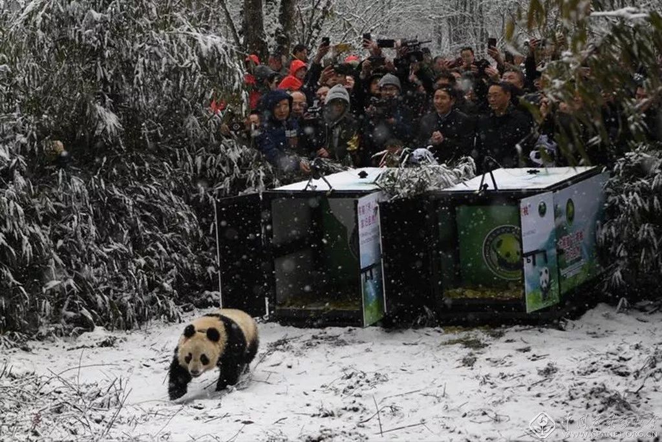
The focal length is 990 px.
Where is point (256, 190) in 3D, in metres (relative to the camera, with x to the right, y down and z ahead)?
(-0.85, -0.35, 11.29)

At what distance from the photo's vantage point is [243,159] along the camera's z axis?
38.1 feet

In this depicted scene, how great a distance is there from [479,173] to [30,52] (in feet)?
16.5

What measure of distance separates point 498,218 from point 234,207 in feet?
8.80

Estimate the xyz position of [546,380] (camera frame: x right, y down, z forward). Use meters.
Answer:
(1.64, 1.21, 7.55)

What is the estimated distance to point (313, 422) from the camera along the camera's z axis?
716 centimetres

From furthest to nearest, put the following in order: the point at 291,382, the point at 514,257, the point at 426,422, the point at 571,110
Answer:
the point at 514,257 > the point at 291,382 > the point at 426,422 > the point at 571,110

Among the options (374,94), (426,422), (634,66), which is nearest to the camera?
(634,66)

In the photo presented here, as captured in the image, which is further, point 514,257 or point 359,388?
point 514,257

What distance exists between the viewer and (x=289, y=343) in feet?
30.9

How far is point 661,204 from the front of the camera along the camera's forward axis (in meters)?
9.47

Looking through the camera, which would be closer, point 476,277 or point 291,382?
point 291,382

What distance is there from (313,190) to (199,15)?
909 cm

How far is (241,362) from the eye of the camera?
8094 millimetres

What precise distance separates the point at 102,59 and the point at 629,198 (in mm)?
5688

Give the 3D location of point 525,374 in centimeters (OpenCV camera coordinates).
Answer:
(153, 121, 779)

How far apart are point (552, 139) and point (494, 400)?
12.4ft

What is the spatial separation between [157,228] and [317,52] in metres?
5.03

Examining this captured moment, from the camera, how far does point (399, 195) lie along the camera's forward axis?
9539 millimetres

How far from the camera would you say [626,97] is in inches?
179

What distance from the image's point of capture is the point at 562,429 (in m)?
6.55

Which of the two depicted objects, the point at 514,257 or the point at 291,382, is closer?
the point at 291,382

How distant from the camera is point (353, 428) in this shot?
6.96 meters
